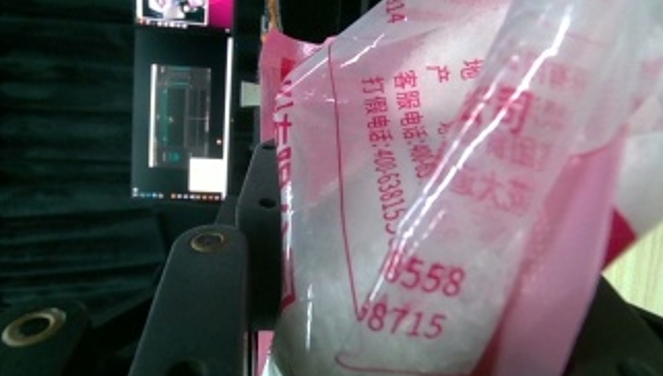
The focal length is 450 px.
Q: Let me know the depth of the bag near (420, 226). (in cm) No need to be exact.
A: 7 centimeters
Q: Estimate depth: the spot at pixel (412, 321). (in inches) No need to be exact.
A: 3 inches
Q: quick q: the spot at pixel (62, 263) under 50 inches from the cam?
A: Nope
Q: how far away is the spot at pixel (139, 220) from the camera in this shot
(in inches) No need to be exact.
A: 79 inches
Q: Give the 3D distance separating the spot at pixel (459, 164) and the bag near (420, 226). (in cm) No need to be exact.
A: 1 centimeter
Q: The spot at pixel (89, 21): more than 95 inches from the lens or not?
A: Nope
